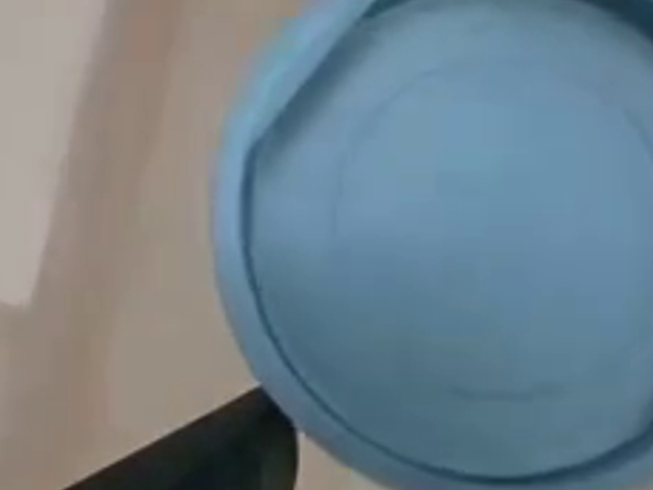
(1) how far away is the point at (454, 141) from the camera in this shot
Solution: roughly 0.105 m
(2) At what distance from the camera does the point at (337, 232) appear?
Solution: roughly 0.104 m
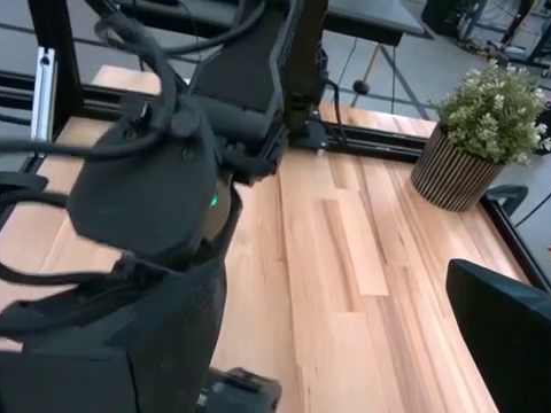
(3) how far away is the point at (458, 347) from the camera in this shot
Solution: roughly 0.445 m
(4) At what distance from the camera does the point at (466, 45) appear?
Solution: roughly 4.256 m
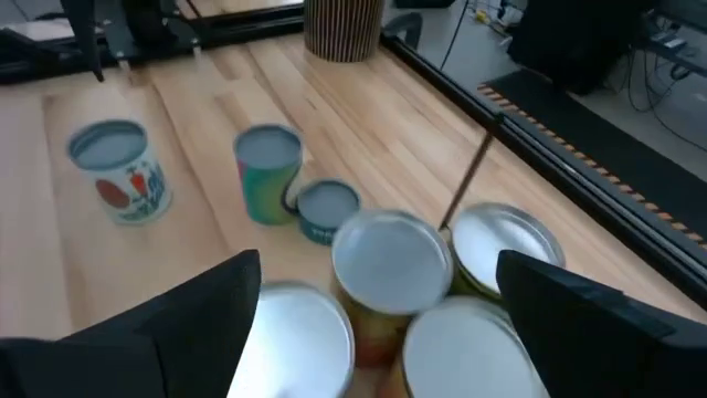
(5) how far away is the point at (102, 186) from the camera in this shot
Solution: roughly 0.316 m
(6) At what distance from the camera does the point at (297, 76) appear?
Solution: roughly 0.567 m
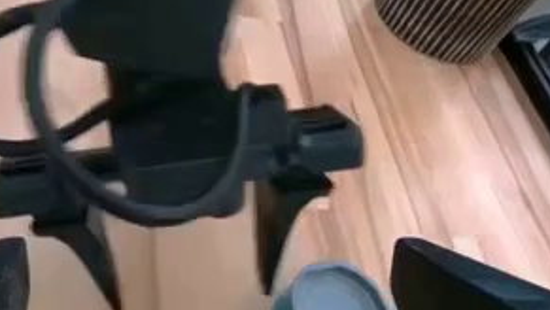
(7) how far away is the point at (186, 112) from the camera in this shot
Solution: roughly 0.244 m
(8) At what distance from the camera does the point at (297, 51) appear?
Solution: roughly 0.570 m
